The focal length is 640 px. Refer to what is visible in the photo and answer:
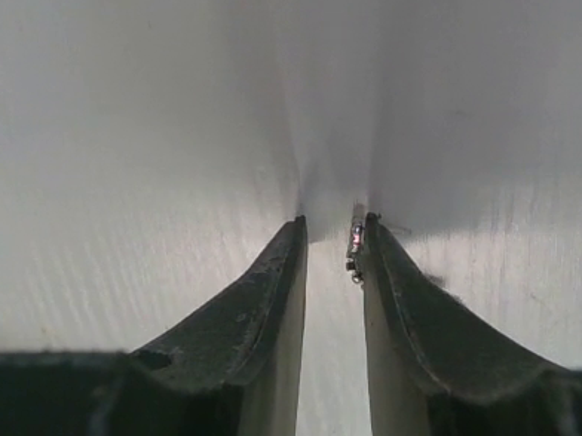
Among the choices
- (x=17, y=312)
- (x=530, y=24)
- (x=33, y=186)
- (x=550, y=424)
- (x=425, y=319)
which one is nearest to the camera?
(x=550, y=424)

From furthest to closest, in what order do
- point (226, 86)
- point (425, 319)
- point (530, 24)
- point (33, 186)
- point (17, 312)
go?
point (17, 312)
point (33, 186)
point (226, 86)
point (530, 24)
point (425, 319)

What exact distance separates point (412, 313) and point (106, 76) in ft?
0.304

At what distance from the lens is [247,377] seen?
68 mm

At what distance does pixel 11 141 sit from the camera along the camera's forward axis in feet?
0.529

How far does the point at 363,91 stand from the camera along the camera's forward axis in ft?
0.442

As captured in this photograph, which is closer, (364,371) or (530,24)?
(530,24)

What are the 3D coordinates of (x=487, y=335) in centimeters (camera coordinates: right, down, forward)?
(2.6, 1.6, 8.4)

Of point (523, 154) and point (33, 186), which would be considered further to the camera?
point (33, 186)

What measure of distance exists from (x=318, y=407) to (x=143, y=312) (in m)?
0.055

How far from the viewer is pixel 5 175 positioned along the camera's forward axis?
167mm

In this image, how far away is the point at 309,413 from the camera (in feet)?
0.611

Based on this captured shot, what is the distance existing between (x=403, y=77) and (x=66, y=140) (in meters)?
0.082

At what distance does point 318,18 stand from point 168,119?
4.3 cm

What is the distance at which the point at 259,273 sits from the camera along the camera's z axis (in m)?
0.110

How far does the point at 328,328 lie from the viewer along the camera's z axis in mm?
169

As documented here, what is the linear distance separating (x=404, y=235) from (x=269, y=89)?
0.046 m

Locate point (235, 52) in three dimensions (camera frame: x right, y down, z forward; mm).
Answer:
(-12, -36, 137)

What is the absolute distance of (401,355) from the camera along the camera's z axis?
0.256 feet

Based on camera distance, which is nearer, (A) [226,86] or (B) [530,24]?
(B) [530,24]

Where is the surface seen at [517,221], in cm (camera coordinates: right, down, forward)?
(5.1, 0.1, 14.2)

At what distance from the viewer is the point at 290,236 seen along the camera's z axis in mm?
133

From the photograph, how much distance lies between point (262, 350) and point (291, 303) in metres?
0.018
